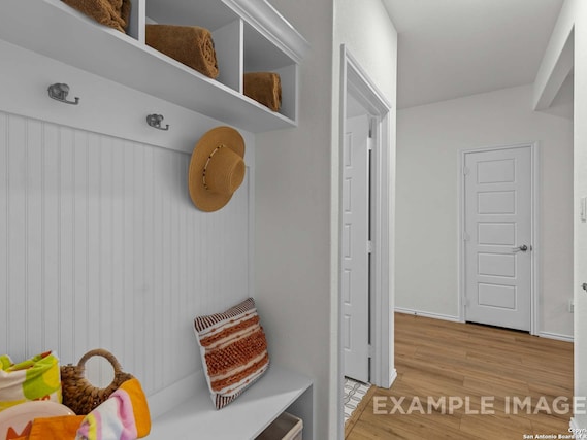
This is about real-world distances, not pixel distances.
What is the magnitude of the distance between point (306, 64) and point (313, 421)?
1.68m

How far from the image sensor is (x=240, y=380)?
137cm

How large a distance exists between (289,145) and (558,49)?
2272mm

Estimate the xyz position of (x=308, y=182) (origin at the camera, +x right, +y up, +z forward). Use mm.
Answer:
(71, 176, 1556)

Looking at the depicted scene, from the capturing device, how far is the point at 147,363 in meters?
1.18

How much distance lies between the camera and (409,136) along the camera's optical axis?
4.23 metres

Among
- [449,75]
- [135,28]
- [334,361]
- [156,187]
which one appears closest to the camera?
[135,28]

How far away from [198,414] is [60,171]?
0.99 metres

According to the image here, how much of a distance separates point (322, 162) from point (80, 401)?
1.22 metres

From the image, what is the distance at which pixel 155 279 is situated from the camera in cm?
120

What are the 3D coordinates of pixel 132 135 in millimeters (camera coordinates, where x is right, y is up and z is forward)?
(-552, 290, 1104)

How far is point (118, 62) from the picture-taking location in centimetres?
91

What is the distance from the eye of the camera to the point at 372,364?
2436mm

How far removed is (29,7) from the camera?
671 millimetres

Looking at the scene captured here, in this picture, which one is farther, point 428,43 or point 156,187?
point 428,43

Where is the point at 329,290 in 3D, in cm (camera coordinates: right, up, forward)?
(16, -32, 150)

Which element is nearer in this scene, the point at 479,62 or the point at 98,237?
the point at 98,237

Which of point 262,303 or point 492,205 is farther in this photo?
point 492,205

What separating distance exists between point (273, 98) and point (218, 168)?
1.34ft

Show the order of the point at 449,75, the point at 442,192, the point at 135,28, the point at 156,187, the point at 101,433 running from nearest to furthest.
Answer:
the point at 101,433 → the point at 135,28 → the point at 156,187 → the point at 449,75 → the point at 442,192

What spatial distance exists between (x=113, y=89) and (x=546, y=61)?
3.47 m

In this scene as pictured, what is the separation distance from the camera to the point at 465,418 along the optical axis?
2.05 m

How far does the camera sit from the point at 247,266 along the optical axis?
5.54 ft
